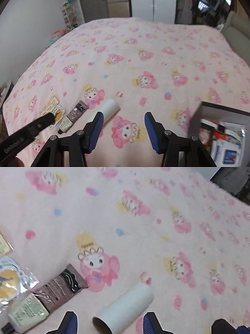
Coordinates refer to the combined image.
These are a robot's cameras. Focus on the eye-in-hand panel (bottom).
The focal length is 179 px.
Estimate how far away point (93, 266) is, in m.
0.291
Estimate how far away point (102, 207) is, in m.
0.371
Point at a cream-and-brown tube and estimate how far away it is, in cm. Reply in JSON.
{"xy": [46, 302], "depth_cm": 22.7}
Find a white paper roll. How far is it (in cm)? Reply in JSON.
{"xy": [125, 311], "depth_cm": 24.0}
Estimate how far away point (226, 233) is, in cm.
62.8
